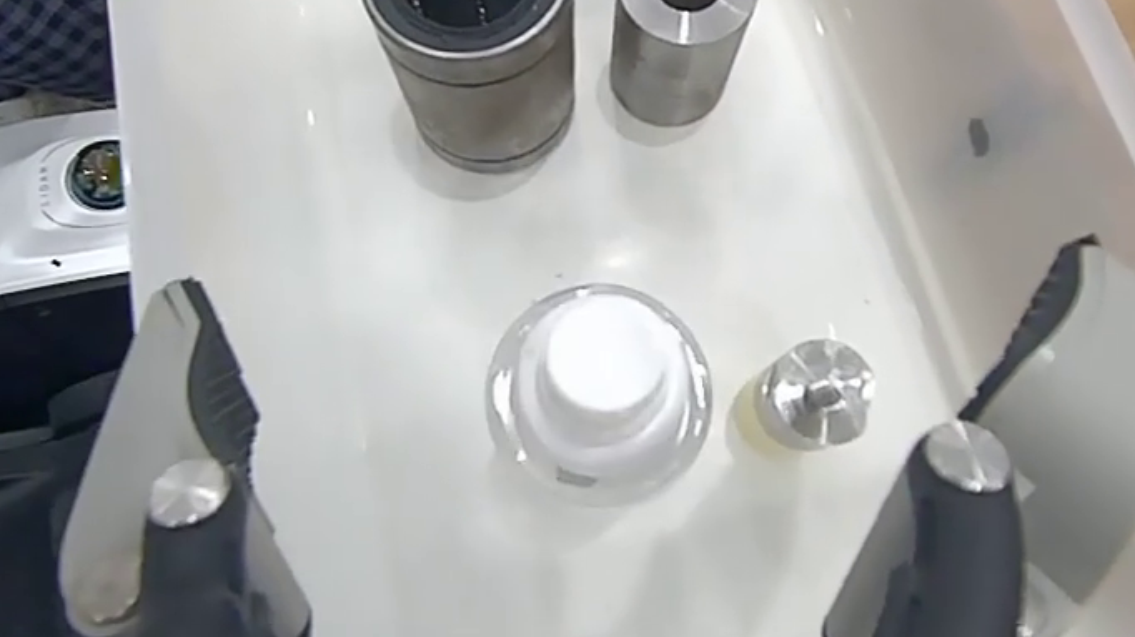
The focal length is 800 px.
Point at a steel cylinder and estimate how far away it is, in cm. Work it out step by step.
Position in the image: (686, 22)
Endpoints: (616, 2), (738, 49)
Size in the image = sqrt((738 - 616)**2 + (49 - 2)**2) = 131 px
Physical size ~ 3.5 cm
Distance from the camera = focal length * physical size / size in the image = 800 * 3.5 / 131 = 21.4 cm
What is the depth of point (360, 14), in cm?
26.7
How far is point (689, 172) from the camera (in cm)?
25.4
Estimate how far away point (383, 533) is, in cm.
22.1
